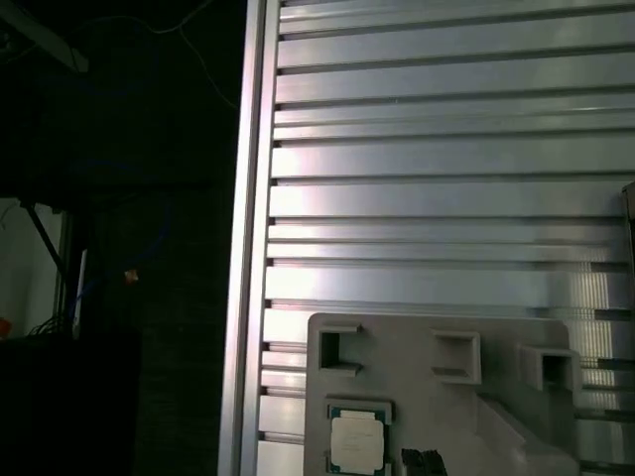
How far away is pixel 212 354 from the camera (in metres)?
1.249

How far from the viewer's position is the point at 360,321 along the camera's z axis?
13.83 inches

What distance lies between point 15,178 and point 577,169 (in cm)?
163.2

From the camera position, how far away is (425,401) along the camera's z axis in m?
0.348

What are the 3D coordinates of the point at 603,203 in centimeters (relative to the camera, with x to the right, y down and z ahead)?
(25.3, -3.5, 34.4)

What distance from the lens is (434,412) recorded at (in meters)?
0.346

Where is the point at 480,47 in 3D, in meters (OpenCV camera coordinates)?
(0.149, -0.181, 0.358)

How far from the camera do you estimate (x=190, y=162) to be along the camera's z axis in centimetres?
131.8

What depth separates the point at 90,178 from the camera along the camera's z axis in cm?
133.8

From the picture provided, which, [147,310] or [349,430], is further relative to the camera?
[147,310]

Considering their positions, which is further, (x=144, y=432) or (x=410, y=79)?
(x=144, y=432)

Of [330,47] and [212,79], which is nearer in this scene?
[330,47]

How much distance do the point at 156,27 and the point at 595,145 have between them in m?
1.470

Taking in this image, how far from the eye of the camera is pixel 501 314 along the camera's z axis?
0.344m

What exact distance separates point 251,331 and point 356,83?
24.8 centimetres

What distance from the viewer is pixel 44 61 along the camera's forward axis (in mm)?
1386

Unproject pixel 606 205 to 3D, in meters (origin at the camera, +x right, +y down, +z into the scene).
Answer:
(0.255, -0.034, 0.344)

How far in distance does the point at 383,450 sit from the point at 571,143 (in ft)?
1.050

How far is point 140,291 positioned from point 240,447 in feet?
3.478

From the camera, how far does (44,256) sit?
1240 millimetres
